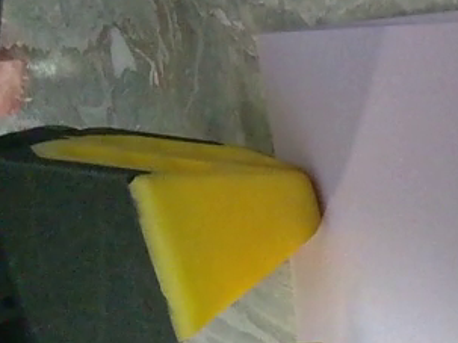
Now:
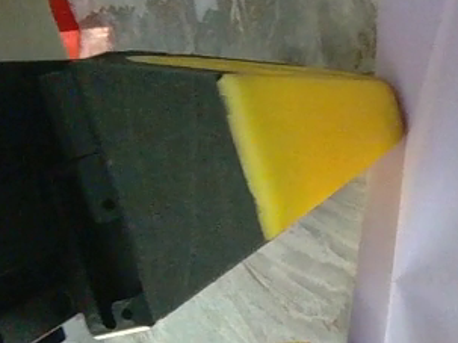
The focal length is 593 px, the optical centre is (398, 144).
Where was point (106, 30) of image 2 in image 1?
[19, 66]
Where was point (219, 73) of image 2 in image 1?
[131, 173]
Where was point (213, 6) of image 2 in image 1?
[132, 66]
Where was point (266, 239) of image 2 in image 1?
[179, 341]
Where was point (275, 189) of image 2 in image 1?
[185, 291]
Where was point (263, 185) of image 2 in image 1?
[173, 287]
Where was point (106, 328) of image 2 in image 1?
out of view
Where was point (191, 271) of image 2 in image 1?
out of view
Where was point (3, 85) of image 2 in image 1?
out of view
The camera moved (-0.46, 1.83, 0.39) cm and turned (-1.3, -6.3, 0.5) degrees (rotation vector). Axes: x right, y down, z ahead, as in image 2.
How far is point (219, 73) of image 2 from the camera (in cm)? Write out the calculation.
In image 1: (131, 173)
Lens distortion: small
Without the rotation = (131, 173) rotated by (1.3, 6.3, -0.5) degrees = (206, 161)
Parallax in y = 161 - 73 = 88 px
Pixels from centre = 161 - 144 = 17 px
Depth = (focal length * move down - pixels from centre * move ahead) / parallax = (593 * 1.83 - 17 * 0.39) / 88 = (1085.19 - 6.63) / 88 = 1078.56 / 88 = 12.3 cm
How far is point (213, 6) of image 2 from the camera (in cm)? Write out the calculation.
In image 1: (132, 66)
Lens distortion: small
Without the rotation = (132, 66) rotated by (1.3, 6.3, -0.5) degrees = (206, 58)
Parallax in y = 58 - 6 = 52 px
Pixels from centre = 58 - 144 = -86 px
Depth = (focal length * move down - pixels from centre * move ahead) / parallax = (593 * 1.83 - (-86) * 0.39) / 52 = (1085.19 - (-33.54)) / 52 = 1118.73 / 52 = 21.5 cm
